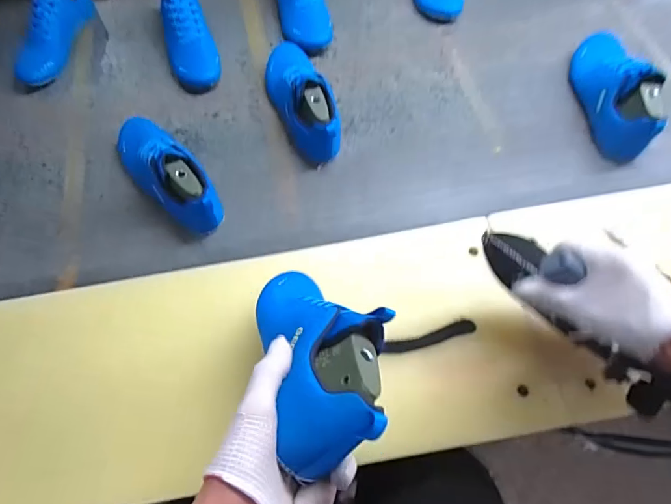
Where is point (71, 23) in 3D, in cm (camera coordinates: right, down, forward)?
(-54.3, -46.8, 84.6)

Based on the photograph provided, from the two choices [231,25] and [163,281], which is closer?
[163,281]

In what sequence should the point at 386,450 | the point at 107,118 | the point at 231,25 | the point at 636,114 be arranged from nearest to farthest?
the point at 386,450, the point at 636,114, the point at 107,118, the point at 231,25

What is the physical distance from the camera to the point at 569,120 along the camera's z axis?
76.1 centimetres

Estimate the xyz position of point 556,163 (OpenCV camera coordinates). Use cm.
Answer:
(34.1, -13.7, 69.8)

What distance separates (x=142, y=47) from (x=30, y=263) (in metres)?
0.517

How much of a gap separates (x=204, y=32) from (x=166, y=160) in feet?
1.151

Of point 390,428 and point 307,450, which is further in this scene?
point 390,428

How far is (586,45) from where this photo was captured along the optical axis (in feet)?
2.669

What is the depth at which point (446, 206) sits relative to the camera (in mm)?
678

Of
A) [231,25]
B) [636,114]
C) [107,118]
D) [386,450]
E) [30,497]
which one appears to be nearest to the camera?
[386,450]

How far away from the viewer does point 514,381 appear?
50.6cm

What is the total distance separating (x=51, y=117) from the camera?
2.521ft

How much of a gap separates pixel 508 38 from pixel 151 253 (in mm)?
783

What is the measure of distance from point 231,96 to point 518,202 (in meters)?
0.532

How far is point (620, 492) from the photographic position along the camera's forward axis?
3.572 ft

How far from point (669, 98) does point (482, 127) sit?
37.4 centimetres

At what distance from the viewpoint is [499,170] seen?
0.696 metres

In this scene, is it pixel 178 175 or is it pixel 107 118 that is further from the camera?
pixel 107 118

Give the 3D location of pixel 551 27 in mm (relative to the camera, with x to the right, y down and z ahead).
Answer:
(431, -449, 899)

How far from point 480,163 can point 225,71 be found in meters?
0.505

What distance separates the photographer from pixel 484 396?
0.504 meters

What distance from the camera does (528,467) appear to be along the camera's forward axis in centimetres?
111.6
